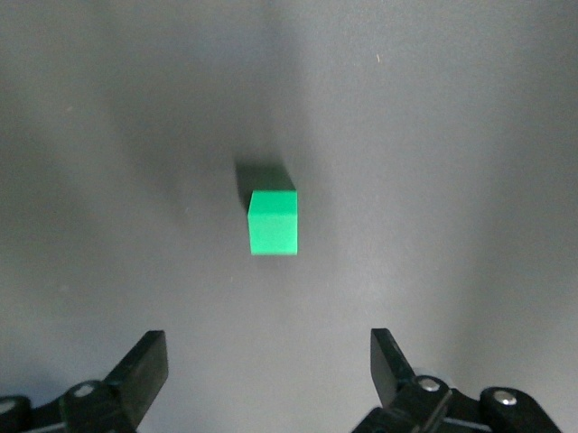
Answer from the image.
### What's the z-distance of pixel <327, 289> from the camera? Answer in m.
About 0.331 m from the camera.

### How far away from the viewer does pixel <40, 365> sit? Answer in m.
Around 0.399 m.

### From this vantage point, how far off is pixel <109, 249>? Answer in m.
0.306 m from the camera.

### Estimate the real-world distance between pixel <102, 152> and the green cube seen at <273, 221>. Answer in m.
I get 0.136 m.

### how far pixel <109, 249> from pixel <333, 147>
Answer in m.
About 0.213 m.

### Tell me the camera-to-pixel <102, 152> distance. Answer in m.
0.256 m from the camera.

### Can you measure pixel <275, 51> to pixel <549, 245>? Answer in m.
My estimate is 0.279 m.

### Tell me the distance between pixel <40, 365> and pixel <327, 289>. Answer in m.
That's roughly 0.345 m.

